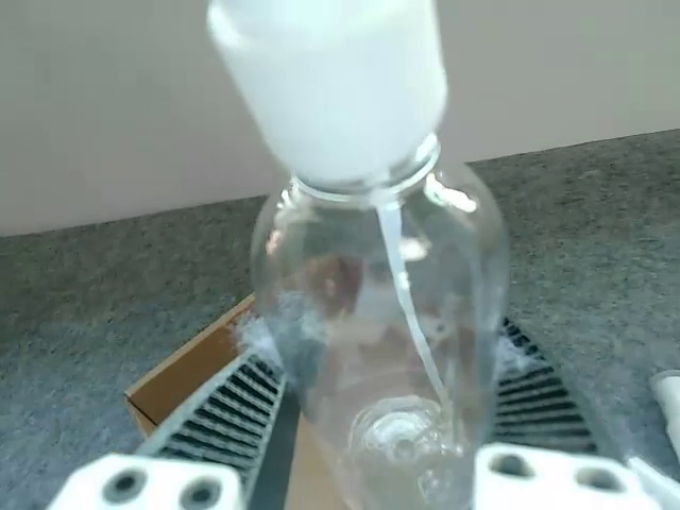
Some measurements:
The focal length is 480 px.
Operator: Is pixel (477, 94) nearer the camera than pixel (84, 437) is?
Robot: No
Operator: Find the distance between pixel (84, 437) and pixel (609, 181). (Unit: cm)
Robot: 40.6 cm
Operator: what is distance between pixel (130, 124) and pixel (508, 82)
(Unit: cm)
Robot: 30.4 cm
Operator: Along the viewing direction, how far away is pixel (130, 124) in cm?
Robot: 39.9 cm
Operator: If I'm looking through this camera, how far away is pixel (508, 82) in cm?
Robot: 36.3 cm
